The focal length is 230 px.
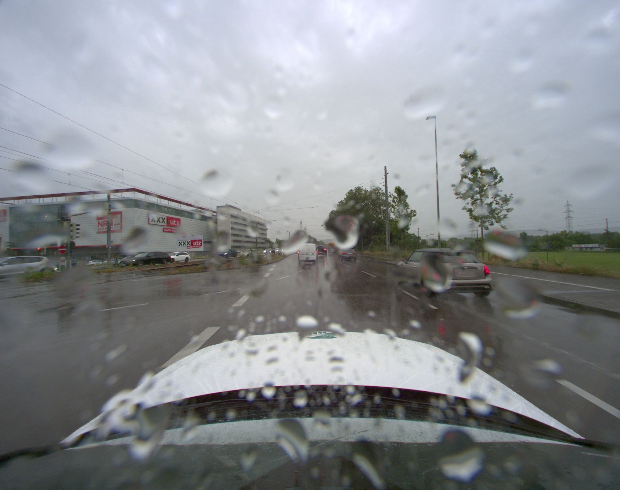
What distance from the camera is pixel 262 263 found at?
19.3 m

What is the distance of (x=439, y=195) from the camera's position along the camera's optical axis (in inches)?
770

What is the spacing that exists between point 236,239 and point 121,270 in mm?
10512

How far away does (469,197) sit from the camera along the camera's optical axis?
17.3 meters

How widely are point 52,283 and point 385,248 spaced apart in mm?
34220

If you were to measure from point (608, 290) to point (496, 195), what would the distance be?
11.9 meters

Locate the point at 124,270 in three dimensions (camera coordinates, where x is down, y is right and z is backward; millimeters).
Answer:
(2170, -15920, -19434)

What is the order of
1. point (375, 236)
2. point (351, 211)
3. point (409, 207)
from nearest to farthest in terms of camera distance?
1. point (409, 207)
2. point (375, 236)
3. point (351, 211)

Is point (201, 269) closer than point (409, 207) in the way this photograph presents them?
Yes

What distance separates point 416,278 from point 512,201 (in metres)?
13.1

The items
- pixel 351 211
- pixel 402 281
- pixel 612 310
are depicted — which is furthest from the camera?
pixel 351 211

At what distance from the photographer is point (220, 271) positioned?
1587 centimetres

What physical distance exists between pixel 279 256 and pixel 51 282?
62.9ft

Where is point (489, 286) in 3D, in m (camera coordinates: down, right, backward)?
(1.08, 4.44, -5.88)

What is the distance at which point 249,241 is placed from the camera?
16.6m

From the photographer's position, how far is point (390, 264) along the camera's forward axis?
62.3 feet

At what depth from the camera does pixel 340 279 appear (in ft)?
34.1

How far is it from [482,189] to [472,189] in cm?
83

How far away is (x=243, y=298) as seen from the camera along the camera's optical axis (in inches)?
271

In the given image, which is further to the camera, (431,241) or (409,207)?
(409,207)

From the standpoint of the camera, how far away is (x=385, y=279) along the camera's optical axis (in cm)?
1026

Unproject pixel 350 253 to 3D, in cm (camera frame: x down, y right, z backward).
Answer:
(105, 370, -2369)
